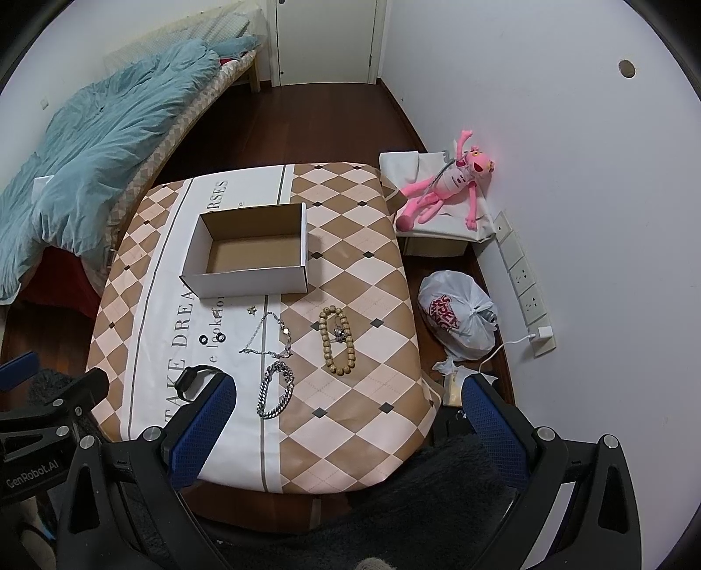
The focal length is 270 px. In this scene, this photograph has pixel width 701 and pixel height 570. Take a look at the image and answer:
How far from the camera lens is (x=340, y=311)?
37.8 centimetres

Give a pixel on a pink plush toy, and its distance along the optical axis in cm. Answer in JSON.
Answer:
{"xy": [443, 184], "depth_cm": 80.9}

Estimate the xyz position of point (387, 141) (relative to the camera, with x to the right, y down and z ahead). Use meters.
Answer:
(0.227, -0.908, 1.368)

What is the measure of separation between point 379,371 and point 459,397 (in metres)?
0.462

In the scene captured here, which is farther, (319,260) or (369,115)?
(369,115)

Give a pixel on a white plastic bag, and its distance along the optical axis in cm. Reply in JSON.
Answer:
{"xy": [458, 316], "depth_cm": 67.9}

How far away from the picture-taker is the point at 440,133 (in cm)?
101.9

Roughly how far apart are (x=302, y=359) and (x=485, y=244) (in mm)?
757

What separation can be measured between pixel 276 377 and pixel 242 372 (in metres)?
0.048

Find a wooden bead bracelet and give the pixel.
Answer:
(337, 346)

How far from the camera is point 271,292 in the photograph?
0.384 metres

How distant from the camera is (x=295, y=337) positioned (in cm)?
36.3

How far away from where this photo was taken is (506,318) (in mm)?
733

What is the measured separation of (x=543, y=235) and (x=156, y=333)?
0.852 m

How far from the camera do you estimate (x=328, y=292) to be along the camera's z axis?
1.306 feet

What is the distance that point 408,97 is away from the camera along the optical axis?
1.303m

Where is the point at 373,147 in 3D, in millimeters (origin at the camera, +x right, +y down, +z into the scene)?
(134, -831, 1326)

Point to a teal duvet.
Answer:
[96, 148]

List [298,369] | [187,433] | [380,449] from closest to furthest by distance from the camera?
[187,433] → [380,449] → [298,369]

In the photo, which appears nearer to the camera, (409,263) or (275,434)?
(275,434)

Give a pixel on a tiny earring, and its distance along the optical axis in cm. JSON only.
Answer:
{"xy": [252, 310], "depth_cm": 37.7}

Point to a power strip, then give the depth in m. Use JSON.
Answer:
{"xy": [523, 280], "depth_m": 0.640}

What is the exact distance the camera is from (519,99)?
0.489m
